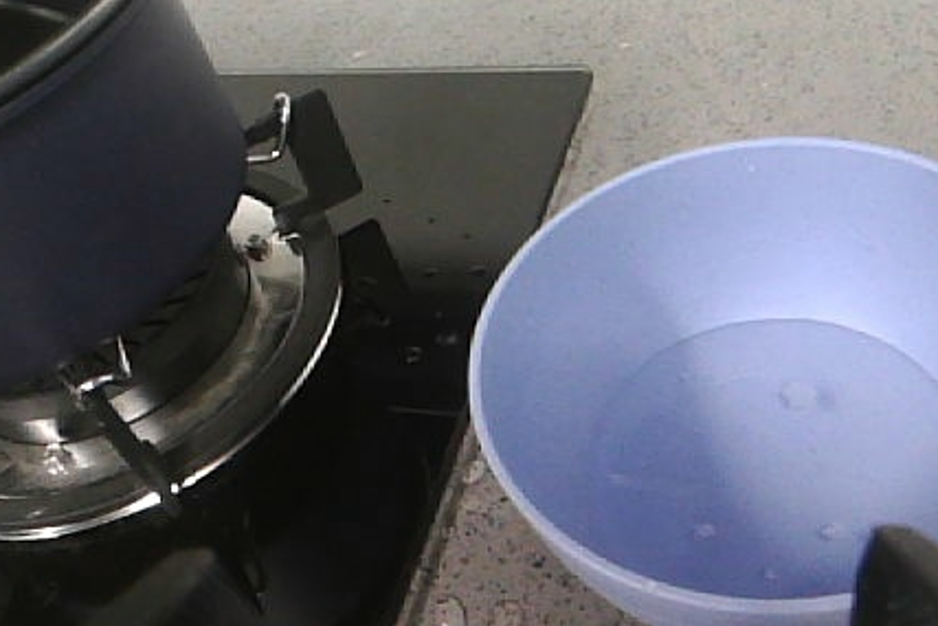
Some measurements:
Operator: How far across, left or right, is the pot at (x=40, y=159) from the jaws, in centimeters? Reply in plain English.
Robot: The side-to-side move that centers the gripper on the pot at (x=40, y=159) is 12.5 centimeters to the left.
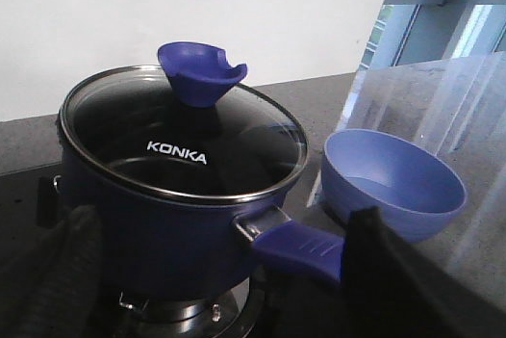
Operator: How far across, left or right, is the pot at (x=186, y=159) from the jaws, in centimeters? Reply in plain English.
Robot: The side-to-side move that centers the gripper on the pot at (x=186, y=159) is 2.1 centimeters to the left.
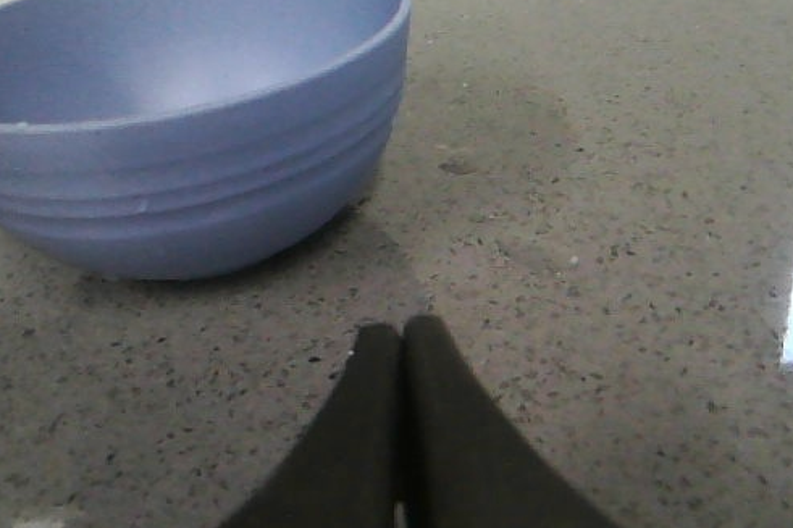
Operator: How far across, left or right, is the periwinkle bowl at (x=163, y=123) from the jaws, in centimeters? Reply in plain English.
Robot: The side-to-side move that centers the gripper on the periwinkle bowl at (x=163, y=123) is 5.3 centimeters to the left.
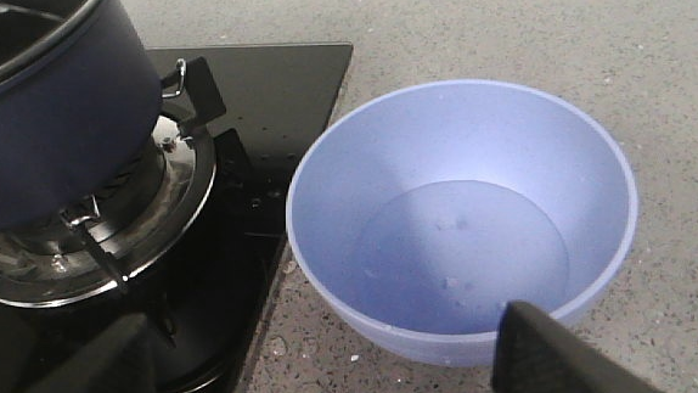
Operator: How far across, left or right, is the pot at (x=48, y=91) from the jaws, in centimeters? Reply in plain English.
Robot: The side-to-side move that centers the gripper on the pot at (x=48, y=91) is 12.5 centimeters to the left.
